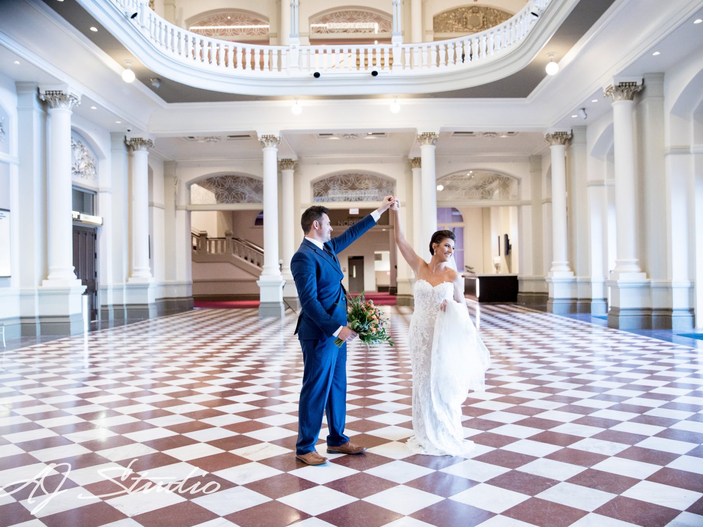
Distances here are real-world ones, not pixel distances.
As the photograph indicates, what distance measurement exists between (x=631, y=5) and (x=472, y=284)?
14511mm

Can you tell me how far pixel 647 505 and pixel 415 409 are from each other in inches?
62.5

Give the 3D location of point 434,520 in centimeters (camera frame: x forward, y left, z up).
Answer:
(288, -42, -129)

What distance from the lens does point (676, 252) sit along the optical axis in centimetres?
1090

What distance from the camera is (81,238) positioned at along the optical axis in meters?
14.6

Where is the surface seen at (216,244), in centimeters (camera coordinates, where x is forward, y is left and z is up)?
(2701, 628, 88)

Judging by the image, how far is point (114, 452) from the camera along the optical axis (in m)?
4.15

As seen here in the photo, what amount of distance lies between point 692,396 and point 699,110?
7.39 m

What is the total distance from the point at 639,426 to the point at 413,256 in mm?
2266

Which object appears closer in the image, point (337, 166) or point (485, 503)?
point (485, 503)

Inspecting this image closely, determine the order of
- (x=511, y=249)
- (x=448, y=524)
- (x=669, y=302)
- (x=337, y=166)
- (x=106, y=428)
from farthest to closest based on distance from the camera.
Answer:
(x=511, y=249), (x=337, y=166), (x=669, y=302), (x=106, y=428), (x=448, y=524)

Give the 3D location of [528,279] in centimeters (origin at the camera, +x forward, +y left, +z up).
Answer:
(1985, -615, -57)

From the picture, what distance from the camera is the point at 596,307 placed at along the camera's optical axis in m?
14.6

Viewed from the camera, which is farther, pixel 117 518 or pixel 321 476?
pixel 321 476

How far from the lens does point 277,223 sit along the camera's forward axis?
17.3 m

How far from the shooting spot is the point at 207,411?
17.6 ft

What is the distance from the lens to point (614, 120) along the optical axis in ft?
38.2

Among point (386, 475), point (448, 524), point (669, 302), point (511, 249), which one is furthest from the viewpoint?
point (511, 249)

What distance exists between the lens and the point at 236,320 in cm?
1533

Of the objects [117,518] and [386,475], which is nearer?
[117,518]

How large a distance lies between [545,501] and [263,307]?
1332 cm

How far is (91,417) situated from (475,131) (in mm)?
13061

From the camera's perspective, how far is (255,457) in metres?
3.98
